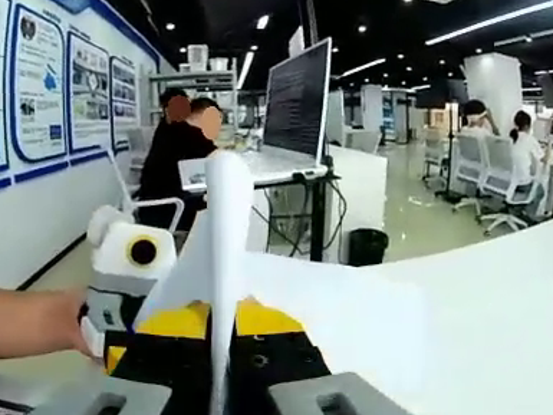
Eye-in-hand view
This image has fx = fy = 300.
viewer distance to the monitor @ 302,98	0.602m.
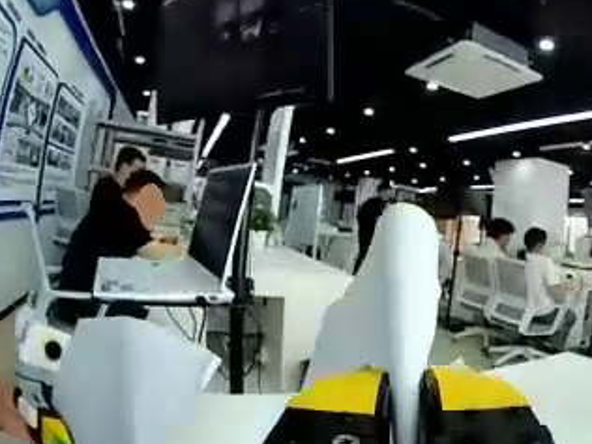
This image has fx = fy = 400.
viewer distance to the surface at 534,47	2.770m.
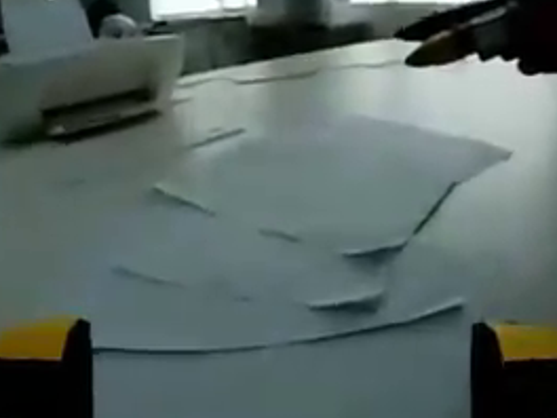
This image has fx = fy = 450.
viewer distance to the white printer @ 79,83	0.788m.
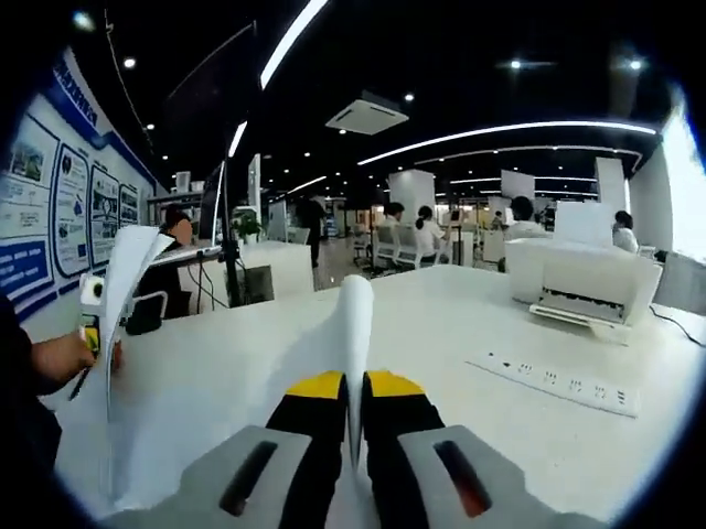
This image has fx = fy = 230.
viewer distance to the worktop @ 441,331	0.390m.
